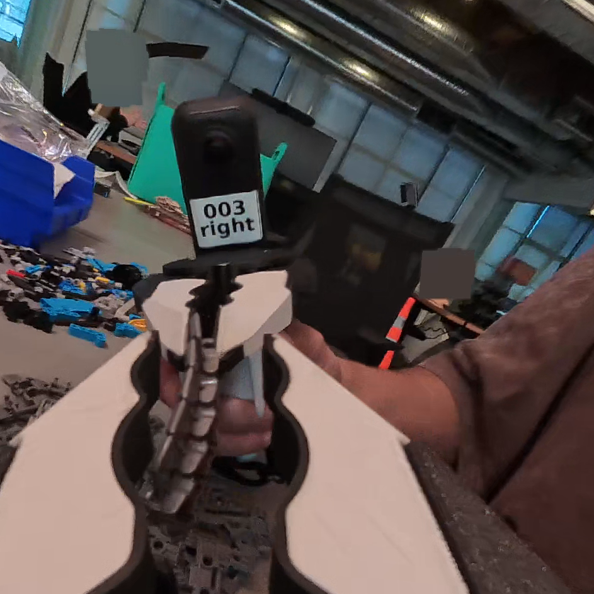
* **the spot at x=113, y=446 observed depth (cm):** 8.5
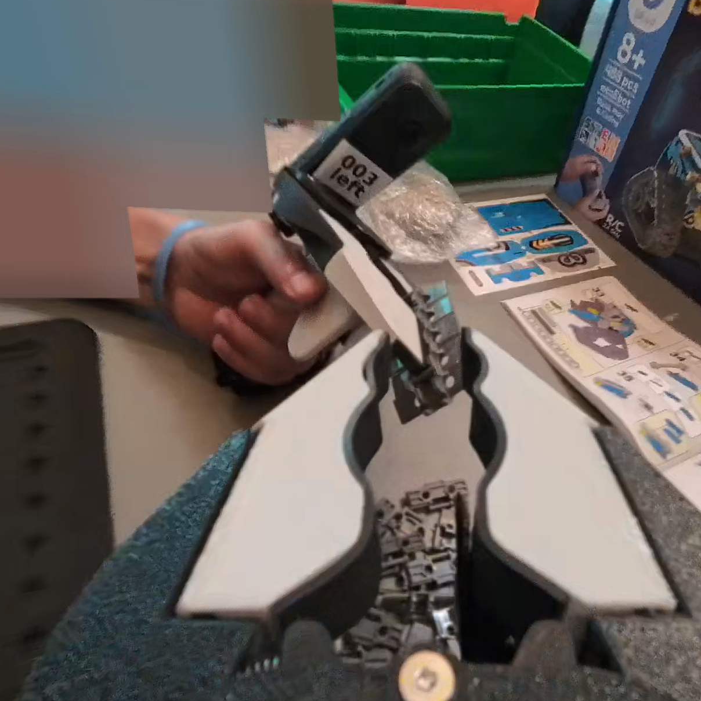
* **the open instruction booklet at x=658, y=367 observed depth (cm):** 32.9
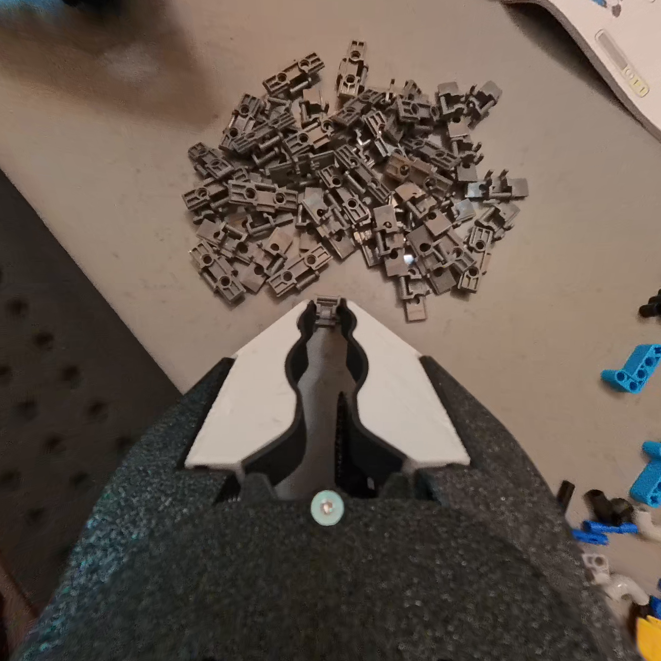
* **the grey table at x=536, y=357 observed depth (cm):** 15.7
